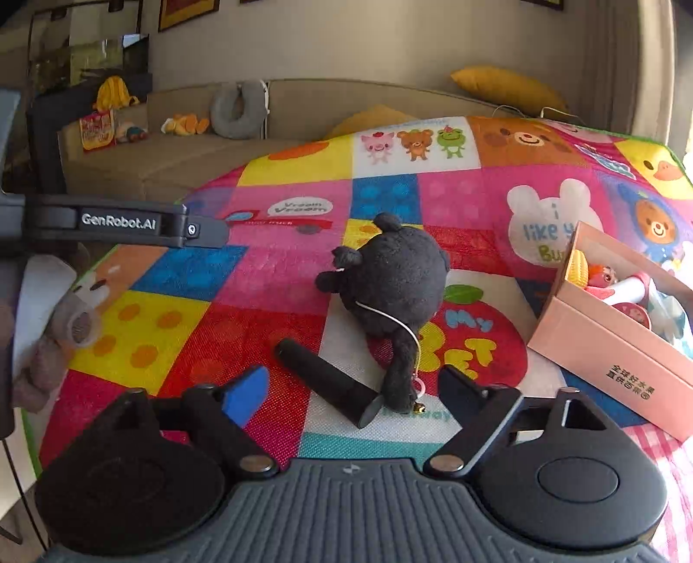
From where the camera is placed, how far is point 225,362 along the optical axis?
203 mm

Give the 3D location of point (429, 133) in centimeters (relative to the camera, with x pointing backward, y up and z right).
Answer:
(-46.2, 25.7, 12.3)

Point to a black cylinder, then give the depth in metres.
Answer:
[326, 382], 0.183 metres

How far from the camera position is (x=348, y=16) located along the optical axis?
104.2cm

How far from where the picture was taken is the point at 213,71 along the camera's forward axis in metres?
1.43

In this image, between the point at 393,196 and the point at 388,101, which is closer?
the point at 393,196

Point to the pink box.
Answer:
(607, 351)

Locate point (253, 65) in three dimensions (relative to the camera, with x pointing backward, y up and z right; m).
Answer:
(-1.328, 1.196, -0.519)

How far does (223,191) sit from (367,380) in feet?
1.37

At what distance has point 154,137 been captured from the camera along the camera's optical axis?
128.2 cm

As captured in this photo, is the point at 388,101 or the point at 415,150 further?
the point at 388,101

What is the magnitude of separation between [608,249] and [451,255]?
209mm

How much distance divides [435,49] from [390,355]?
131.7cm

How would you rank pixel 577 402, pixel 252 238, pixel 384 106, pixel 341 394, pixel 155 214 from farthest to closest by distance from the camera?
pixel 384 106 → pixel 252 238 → pixel 341 394 → pixel 155 214 → pixel 577 402

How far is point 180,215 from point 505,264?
344 millimetres

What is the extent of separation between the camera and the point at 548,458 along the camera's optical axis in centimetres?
5.2

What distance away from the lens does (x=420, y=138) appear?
0.46 m

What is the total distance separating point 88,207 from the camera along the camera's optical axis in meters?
0.09

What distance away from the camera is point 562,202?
0.37 meters
